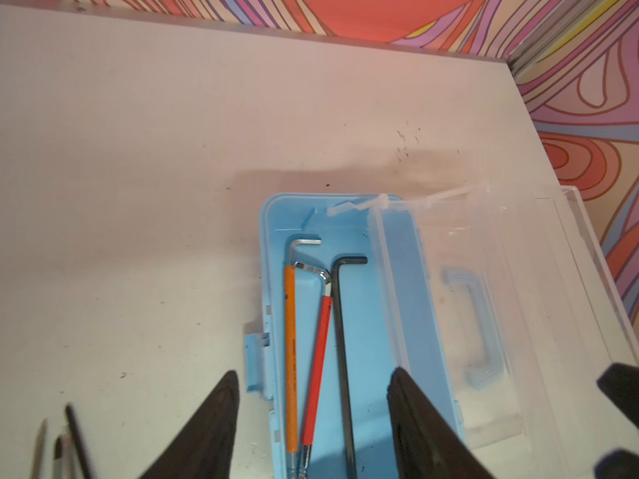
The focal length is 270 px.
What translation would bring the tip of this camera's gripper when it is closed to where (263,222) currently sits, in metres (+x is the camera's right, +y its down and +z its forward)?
(-0.045, -0.064, 0.133)

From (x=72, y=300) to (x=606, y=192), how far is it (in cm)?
77.2

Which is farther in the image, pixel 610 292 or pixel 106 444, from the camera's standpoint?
pixel 610 292

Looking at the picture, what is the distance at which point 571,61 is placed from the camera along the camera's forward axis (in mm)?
504

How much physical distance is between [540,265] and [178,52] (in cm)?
57.8

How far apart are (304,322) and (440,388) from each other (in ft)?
0.45

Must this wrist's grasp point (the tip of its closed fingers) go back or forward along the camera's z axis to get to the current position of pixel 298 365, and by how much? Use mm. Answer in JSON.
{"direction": "forward", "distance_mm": 175}

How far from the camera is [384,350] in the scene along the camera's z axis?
0.30m

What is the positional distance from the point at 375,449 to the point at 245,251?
22.8 cm

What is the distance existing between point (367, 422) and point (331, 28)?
51.9 cm

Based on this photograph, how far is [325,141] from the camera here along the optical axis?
14.09 inches

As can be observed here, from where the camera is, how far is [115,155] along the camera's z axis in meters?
0.27

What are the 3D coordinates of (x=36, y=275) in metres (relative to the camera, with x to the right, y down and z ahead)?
(-0.248, 0.029, 0.228)

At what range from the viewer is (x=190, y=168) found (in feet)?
0.96

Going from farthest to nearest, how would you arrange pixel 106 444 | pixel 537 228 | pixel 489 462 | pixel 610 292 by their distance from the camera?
pixel 610 292 > pixel 537 228 > pixel 489 462 > pixel 106 444

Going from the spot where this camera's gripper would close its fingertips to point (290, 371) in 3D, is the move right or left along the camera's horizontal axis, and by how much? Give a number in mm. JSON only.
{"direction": "left", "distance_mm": 25}

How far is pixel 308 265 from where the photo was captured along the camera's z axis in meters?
0.29

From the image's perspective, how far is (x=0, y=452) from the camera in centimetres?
19.4

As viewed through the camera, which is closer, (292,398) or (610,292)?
(292,398)

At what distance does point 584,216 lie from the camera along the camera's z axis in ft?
1.66

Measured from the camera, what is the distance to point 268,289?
0.707 feet

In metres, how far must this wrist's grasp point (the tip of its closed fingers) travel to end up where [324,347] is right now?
0.19

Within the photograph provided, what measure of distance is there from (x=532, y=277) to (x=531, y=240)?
0.184ft

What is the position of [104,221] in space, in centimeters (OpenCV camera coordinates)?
(-21.0, -1.7, 25.5)

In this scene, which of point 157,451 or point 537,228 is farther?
point 537,228

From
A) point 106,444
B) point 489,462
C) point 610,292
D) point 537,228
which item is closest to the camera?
point 106,444

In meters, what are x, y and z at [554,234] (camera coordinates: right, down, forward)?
(0.377, -0.008, 0.440)
